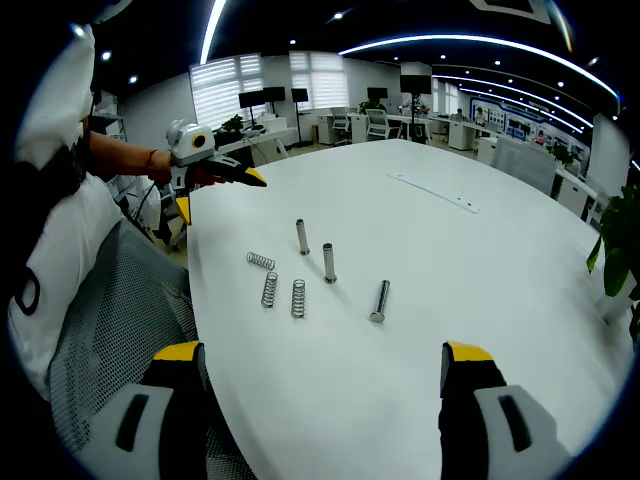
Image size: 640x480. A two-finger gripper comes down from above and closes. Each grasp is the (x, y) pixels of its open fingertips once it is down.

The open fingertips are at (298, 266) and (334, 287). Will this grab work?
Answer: No

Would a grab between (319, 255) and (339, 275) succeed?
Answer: Yes

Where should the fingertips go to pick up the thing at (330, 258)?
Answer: [[308, 265], [350, 262]]

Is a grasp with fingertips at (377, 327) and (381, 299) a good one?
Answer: No

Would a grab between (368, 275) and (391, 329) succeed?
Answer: No

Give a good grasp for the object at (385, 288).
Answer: [[368, 329], [388, 275]]

